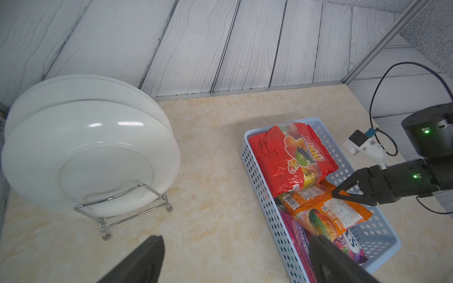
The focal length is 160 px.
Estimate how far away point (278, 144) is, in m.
0.339
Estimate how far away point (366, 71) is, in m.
0.683
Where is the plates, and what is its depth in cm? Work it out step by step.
Location: (90, 147)
Edges: (74, 101), (101, 198)
Span in the image = √((101 - 74)² + (198 - 101)²) = 101 px
Physical span ≈ 13.0 cm
Distance from the camera = focal length × physical span / span in the image = 160 × 13.0 / 101 = 20.6 cm
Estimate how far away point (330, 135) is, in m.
0.432
